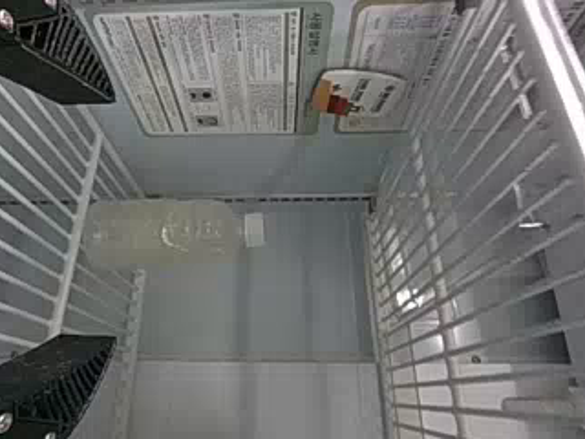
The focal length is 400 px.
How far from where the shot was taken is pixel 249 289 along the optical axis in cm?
48.1

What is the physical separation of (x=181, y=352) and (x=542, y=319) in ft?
1.343

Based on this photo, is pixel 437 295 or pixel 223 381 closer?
pixel 437 295

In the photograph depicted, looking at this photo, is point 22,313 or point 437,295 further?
point 437,295

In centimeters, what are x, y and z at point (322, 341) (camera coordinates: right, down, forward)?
(3.4, 14.0, 46.2)

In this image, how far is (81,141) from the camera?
326mm

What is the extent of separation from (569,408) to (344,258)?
0.255 metres

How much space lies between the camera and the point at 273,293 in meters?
0.481

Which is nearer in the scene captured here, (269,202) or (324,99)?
(324,99)

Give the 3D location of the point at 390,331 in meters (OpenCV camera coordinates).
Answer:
(0.097, 0.114, 0.410)

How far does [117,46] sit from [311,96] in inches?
6.03

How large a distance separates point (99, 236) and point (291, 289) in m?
0.238

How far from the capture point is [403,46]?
28.8 cm

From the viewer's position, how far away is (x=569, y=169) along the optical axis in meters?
0.151

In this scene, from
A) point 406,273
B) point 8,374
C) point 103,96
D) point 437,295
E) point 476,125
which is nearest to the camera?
point 8,374

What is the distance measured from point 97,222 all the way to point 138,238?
0.124ft

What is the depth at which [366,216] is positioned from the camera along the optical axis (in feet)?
1.622

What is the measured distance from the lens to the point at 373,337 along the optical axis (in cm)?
46.2

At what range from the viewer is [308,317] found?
47.2 cm

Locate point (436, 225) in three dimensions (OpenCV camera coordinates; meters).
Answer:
(0.100, 0.004, 0.288)

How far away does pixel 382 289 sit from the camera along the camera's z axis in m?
0.450

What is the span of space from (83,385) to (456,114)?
0.253 m

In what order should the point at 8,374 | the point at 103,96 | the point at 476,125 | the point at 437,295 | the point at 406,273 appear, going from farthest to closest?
the point at 406,273 > the point at 437,295 > the point at 476,125 > the point at 103,96 > the point at 8,374
